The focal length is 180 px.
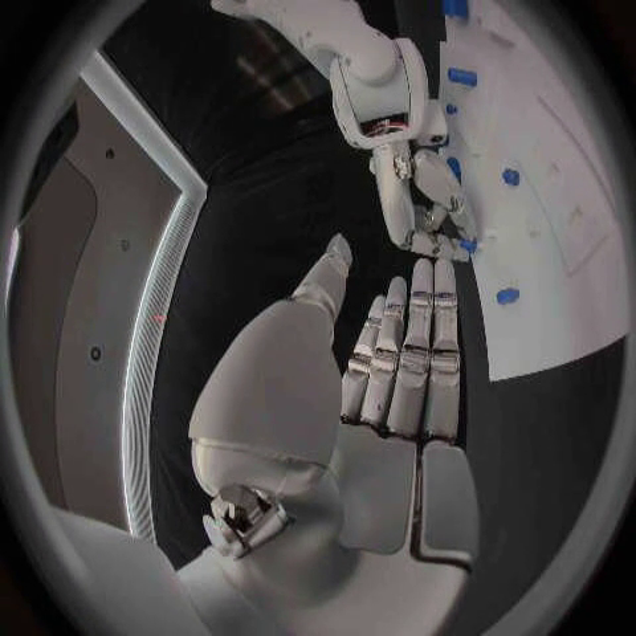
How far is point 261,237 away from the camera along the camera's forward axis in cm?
94.4

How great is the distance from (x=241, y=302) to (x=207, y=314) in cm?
24.9

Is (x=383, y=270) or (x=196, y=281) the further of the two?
(x=196, y=281)

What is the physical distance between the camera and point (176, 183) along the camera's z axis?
1.12m

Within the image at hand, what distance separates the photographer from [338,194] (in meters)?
0.89

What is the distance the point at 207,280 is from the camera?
974 mm

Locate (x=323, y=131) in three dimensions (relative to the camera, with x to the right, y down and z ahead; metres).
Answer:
(0.026, -1.185, 1.135)

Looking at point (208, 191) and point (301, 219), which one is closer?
point (301, 219)

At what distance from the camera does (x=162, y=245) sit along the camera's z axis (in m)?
1.00

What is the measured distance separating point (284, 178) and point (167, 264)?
98.1 cm

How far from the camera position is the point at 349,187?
0.89 meters

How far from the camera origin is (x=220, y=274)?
0.95m

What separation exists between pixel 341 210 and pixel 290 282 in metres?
0.40

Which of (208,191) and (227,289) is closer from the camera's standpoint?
(227,289)

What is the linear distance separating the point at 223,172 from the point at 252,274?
113.2 centimetres

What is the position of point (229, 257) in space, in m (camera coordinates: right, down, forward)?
(-0.539, -0.292, 0.971)

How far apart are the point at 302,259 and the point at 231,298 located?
414mm

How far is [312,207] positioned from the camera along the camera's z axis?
2.989ft

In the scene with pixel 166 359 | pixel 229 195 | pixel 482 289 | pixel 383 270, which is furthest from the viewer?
pixel 229 195

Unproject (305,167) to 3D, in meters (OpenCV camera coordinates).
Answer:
(-0.101, -0.804, 1.036)

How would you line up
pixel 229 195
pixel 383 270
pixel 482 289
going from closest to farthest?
pixel 482 289 < pixel 383 270 < pixel 229 195

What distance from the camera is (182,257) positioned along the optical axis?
1.11 metres

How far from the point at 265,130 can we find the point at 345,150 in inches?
27.51
